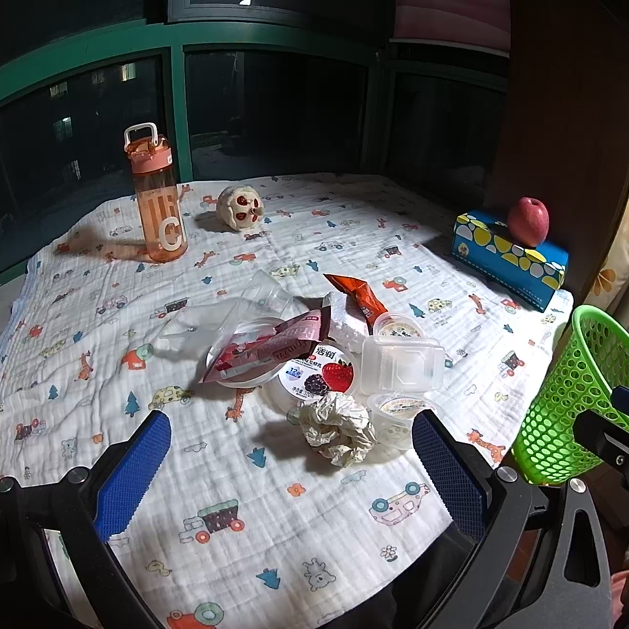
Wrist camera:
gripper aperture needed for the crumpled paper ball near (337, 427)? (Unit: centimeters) 5
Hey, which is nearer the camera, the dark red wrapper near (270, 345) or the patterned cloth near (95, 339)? dark red wrapper
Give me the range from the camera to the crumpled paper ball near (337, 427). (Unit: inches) 9
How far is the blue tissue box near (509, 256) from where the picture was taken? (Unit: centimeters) 39
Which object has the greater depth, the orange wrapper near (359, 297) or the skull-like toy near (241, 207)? skull-like toy
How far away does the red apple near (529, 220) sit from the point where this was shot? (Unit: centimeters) 34
